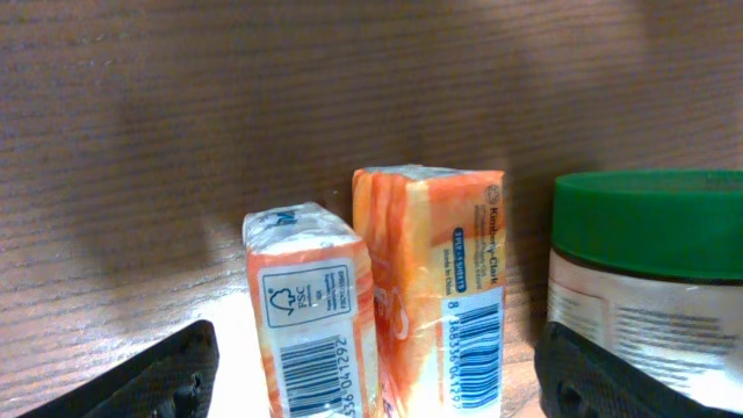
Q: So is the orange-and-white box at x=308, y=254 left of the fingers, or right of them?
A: left
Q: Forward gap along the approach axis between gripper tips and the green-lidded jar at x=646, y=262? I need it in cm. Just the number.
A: 1.4
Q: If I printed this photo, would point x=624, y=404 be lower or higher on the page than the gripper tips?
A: lower
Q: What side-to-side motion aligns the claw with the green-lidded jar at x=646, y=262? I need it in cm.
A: 7.5 right
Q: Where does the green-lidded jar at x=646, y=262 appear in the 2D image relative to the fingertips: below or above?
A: above
